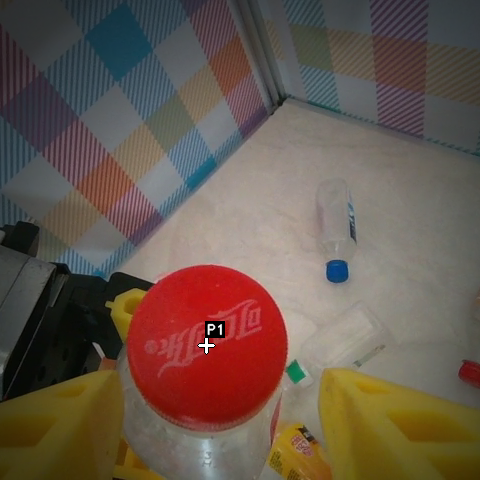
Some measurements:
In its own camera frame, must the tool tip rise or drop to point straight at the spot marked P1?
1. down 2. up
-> 2
